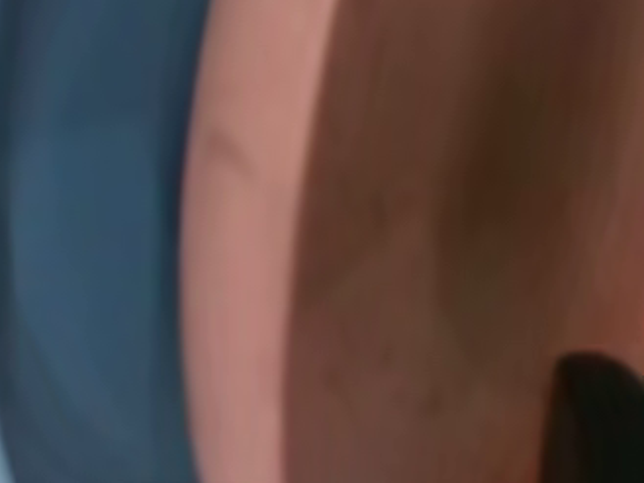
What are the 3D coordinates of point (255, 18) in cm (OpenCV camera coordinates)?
(-0.7, -2.2, 11.9)

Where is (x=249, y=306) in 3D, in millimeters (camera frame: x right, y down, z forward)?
(-7, 7, 124)

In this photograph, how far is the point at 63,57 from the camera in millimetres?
136

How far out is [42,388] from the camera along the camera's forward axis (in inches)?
5.80

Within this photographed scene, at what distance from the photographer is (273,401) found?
0.13 meters

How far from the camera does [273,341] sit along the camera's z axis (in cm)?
12.4

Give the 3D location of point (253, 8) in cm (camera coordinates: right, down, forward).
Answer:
(-0.7, -2.4, 11.9)

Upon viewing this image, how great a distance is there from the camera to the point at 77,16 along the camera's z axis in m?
0.14

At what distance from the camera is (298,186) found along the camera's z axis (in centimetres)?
11.8

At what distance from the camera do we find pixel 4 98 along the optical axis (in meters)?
0.13

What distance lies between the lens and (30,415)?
14.6 cm

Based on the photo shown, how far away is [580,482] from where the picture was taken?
10.0 cm
